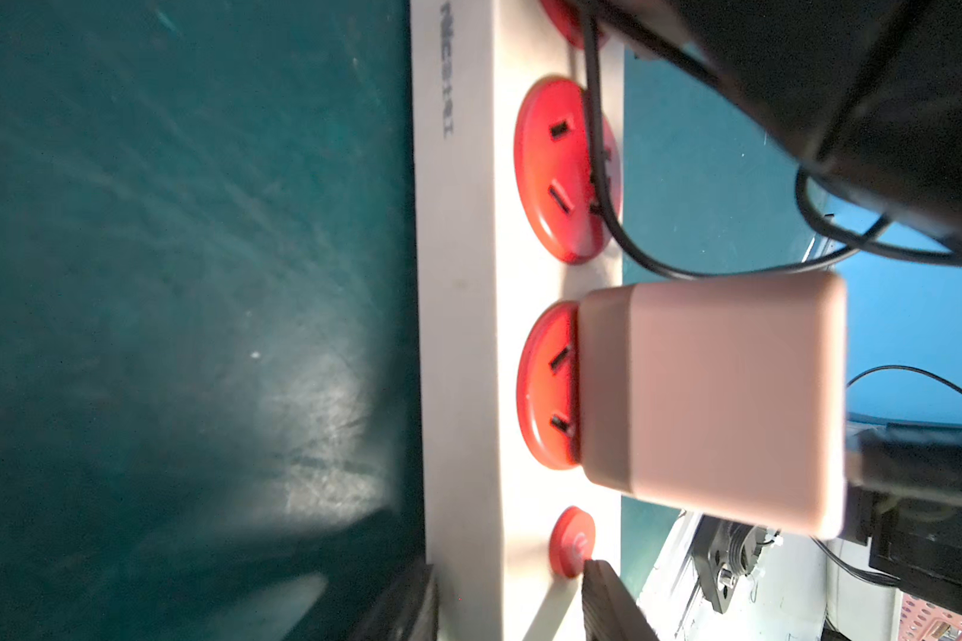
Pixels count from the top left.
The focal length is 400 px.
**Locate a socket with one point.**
(550,383)

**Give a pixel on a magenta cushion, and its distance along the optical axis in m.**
I don't see any magenta cushion in this image.

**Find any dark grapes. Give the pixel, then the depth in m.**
I can't tell, because I don't see any dark grapes.

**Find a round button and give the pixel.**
(572,541)

